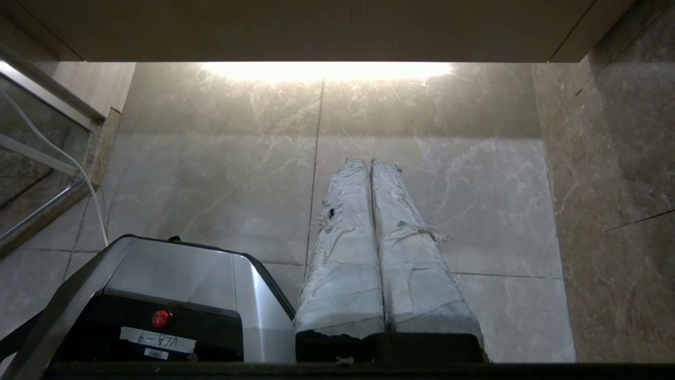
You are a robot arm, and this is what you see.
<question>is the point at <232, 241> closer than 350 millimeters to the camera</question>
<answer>no</answer>
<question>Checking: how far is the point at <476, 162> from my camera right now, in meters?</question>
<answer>0.838</answer>
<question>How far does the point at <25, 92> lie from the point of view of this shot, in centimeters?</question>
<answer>72.8</answer>
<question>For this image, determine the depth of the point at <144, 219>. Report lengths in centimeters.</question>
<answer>85.0</answer>
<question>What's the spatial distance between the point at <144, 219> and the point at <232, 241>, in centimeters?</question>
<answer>24.3</answer>
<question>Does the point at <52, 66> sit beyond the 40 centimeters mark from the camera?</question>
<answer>yes</answer>
